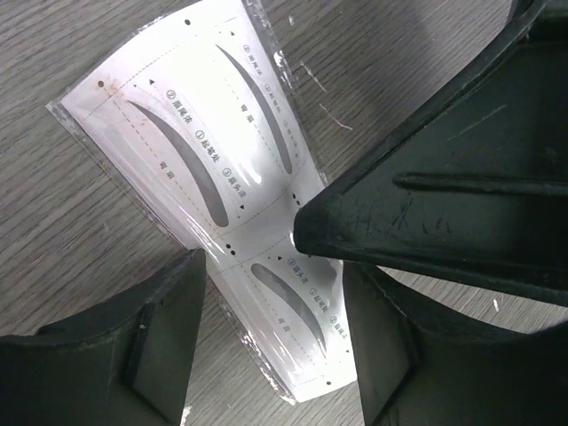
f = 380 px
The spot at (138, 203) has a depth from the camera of 0.141 meters.
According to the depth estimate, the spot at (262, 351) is 0.165 meters from the camera.
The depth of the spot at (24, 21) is 0.124 meters.
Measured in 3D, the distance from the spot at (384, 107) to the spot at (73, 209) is 0.143 meters.
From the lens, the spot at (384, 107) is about 0.186 meters away.
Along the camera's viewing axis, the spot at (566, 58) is 0.085 meters out.
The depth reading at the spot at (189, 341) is 0.122 meters.
